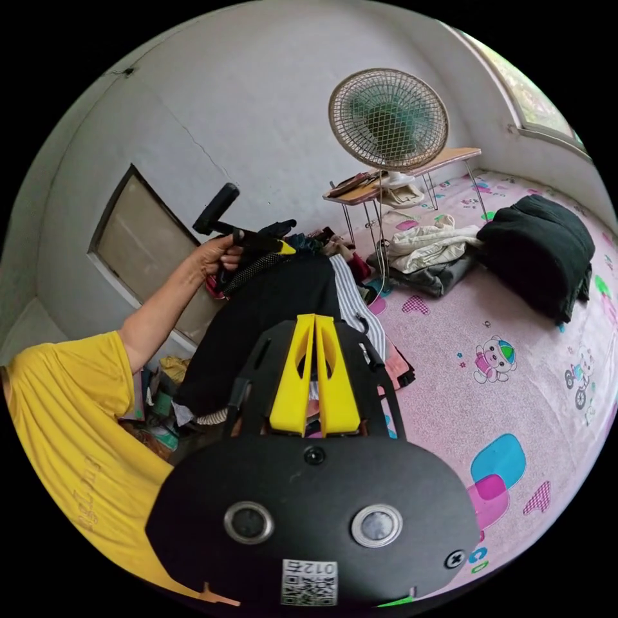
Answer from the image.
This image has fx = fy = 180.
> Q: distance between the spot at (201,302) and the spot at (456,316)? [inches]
65.0
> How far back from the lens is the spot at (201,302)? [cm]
134.1
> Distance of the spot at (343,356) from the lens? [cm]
8.5
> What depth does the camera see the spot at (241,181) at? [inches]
35.6
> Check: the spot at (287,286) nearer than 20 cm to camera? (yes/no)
no
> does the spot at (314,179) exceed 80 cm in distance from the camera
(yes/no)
yes
